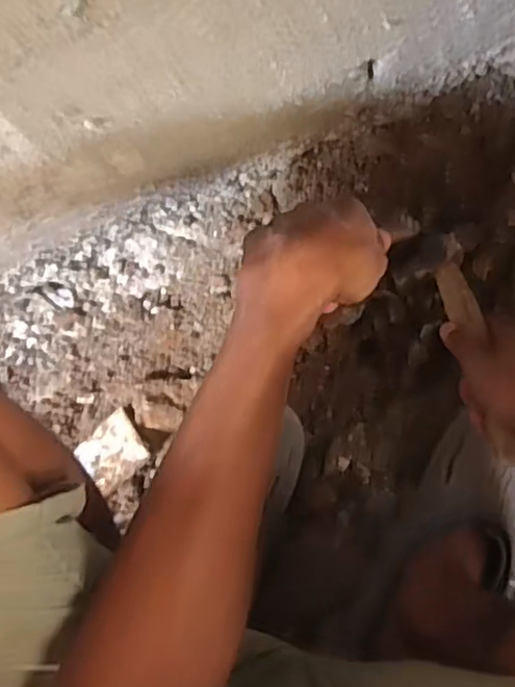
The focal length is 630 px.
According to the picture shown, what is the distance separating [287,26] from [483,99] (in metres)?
0.412

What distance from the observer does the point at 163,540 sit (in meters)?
0.326

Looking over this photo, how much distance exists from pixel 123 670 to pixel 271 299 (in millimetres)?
188

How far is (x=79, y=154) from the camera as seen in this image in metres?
0.337

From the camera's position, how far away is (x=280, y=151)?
562mm

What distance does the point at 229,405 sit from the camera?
33.8 centimetres

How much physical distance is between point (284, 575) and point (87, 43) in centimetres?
54.3

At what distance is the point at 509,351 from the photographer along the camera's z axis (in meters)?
0.522

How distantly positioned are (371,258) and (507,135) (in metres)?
0.350

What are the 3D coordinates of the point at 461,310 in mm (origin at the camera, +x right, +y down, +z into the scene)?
(199, -33, 580)

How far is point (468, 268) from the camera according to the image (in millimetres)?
630

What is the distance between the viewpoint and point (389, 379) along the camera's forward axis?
67.7 cm

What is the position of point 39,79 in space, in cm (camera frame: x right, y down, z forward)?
(-7.7, -9.7, 24.2)

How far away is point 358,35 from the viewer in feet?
1.097

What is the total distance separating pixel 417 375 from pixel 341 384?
0.085m

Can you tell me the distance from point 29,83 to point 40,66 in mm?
13

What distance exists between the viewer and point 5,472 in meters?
0.313

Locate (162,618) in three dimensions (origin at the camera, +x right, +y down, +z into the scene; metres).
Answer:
(-0.041, 0.130, 0.322)
